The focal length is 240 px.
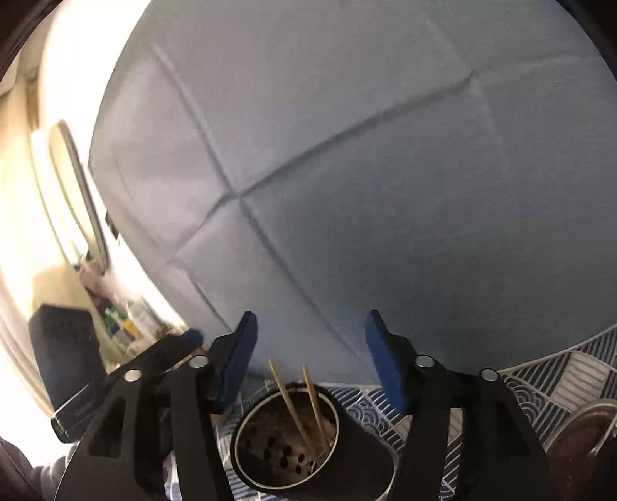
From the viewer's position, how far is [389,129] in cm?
12.1

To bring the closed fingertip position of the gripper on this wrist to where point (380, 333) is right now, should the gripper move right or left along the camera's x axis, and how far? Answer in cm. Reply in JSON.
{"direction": "right", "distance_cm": 3.0}

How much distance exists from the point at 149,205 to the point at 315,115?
0.264 m

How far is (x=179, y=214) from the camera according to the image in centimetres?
24.9

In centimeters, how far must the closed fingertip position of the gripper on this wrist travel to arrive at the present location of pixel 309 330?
14.2

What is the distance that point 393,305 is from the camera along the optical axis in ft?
0.636

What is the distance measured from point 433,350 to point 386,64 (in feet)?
0.822

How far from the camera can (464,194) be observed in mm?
122

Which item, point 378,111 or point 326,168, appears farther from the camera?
point 326,168

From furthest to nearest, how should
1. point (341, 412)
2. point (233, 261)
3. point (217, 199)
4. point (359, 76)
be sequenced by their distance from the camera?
point (233, 261) → point (217, 199) → point (341, 412) → point (359, 76)

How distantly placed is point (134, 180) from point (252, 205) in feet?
0.739

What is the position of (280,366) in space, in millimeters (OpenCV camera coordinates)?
(-45, 182, 359)

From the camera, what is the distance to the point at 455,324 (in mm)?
179

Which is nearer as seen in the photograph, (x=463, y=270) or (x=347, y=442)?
(x=347, y=442)

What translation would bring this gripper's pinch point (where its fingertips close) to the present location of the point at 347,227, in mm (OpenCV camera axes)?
(28, -58, 42)

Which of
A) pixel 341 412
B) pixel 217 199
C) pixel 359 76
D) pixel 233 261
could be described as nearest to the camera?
pixel 359 76

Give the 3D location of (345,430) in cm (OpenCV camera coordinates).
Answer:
(2.7, 12.2, 13.1)

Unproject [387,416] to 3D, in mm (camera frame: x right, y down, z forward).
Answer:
(106, 214, 249)

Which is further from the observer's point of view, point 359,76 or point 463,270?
point 463,270

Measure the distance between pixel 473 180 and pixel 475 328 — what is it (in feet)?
0.448

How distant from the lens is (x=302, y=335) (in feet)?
0.907

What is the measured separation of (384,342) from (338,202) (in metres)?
0.105

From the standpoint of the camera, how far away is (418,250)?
0.157m

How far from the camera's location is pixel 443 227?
140mm

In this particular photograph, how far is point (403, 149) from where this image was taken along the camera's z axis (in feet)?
0.410

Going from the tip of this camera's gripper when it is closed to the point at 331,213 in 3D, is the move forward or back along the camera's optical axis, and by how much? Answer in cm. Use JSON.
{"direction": "forward", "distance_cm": 4.1}

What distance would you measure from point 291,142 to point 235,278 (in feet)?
0.560
